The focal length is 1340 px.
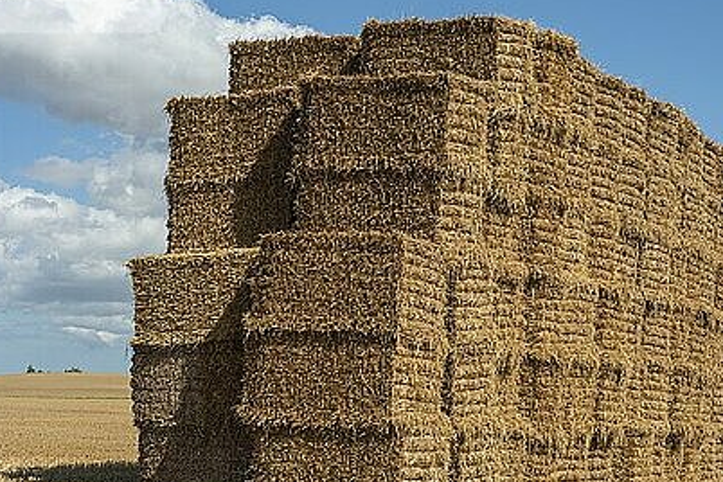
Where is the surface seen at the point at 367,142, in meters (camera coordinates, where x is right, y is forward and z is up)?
(0.07, 15.64, 1.14)

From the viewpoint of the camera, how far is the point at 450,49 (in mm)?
16424

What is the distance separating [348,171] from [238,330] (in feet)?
7.77

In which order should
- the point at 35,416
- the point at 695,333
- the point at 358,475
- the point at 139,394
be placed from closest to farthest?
the point at 358,475 < the point at 139,394 < the point at 695,333 < the point at 35,416

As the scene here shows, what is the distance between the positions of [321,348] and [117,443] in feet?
50.0

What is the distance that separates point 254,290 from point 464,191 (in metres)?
2.66

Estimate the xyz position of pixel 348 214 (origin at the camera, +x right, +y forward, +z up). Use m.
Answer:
(-0.16, 15.68, 0.30)

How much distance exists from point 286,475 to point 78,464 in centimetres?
760

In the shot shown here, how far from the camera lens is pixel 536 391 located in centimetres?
1626

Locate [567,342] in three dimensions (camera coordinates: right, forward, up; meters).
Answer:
(2.55, 16.53, -1.26)

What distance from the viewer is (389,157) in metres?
15.5

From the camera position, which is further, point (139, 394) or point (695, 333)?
point (695, 333)

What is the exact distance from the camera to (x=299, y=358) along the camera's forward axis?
1477 cm

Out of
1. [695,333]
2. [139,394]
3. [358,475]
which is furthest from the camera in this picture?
[695,333]

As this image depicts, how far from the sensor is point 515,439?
1593 cm

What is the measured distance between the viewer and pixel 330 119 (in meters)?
15.9

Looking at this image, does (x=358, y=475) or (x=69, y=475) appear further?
(x=69, y=475)

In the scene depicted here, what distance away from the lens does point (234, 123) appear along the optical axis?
711 inches

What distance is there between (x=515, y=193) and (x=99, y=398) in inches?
1992

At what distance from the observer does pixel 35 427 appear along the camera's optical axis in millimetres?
35000

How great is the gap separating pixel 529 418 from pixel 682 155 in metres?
5.63

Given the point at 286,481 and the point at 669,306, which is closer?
the point at 286,481

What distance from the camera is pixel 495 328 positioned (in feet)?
51.5
